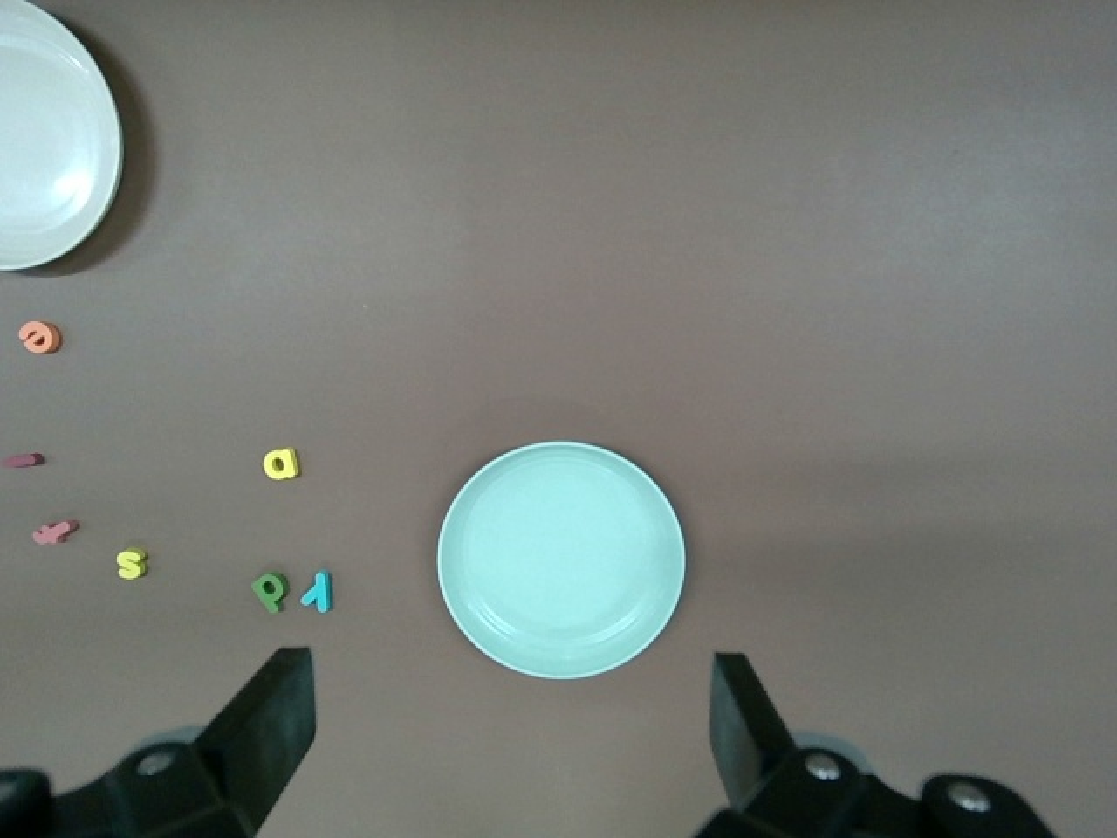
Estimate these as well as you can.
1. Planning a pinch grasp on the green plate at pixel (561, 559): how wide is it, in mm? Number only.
200
